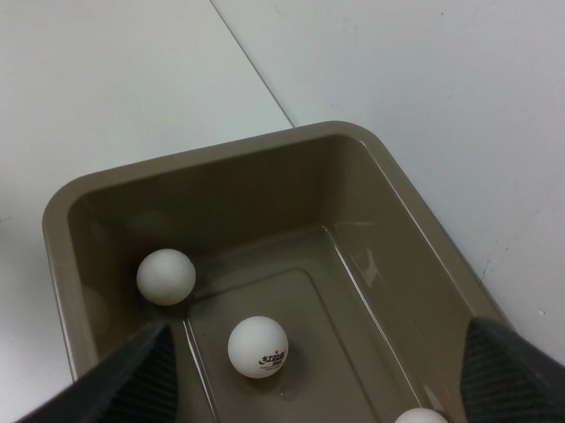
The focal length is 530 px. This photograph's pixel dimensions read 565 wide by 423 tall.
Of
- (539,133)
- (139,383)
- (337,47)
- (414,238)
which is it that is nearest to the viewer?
(139,383)

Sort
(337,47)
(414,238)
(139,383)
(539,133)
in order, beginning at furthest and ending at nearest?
(337,47) > (414,238) > (539,133) > (139,383)

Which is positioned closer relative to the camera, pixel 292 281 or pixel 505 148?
pixel 505 148

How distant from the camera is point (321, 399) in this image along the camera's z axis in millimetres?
359

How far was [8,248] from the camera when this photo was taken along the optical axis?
0.409m

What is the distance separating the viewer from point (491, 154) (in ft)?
0.967

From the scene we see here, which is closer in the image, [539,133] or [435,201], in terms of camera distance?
[539,133]

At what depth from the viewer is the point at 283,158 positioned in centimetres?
37.0

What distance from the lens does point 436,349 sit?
1.129ft

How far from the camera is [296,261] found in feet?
1.371

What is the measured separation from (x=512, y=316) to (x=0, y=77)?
48.3cm

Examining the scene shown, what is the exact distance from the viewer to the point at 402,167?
1.241 ft

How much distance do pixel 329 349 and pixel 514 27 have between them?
0.239 metres

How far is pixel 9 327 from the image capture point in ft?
1.235

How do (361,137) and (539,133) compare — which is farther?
(361,137)

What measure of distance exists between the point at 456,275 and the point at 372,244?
0.262ft

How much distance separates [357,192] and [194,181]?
11.7 cm

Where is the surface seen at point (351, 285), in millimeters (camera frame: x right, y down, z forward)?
(53, 57, 411)

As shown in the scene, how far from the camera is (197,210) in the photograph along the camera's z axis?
0.374 meters

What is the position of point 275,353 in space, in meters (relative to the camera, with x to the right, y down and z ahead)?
(-0.004, 0.089, 0.331)

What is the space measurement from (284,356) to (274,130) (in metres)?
0.232

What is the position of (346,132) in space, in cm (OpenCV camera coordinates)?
(4.5, -5.5, 37.1)

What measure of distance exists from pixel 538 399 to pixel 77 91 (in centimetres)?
50.7
